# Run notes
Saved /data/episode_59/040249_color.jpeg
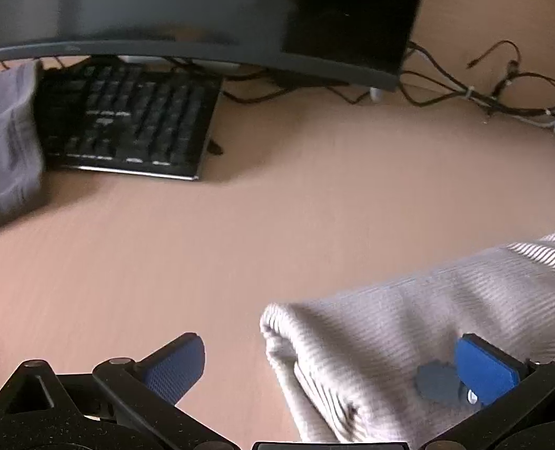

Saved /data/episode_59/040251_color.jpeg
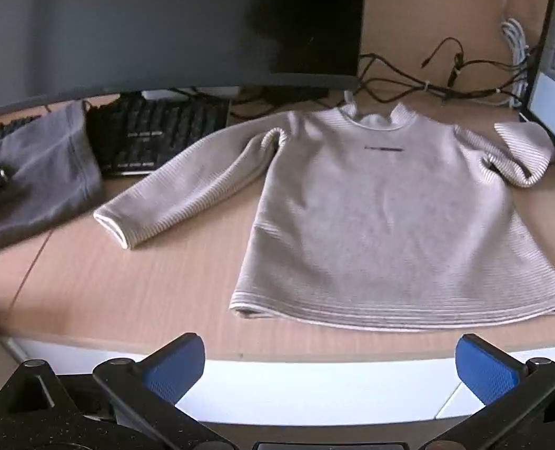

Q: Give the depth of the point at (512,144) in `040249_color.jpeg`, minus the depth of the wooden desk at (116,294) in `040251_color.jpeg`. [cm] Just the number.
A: 14.2
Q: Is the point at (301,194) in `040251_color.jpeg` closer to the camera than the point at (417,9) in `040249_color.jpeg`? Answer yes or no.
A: No
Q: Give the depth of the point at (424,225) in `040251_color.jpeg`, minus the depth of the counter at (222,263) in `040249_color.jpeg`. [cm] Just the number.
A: 9.7
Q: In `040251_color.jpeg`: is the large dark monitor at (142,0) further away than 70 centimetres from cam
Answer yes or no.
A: No
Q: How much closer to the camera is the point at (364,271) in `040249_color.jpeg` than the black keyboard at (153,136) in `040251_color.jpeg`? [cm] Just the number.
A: 19.7
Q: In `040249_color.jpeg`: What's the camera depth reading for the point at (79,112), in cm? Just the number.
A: 36.9
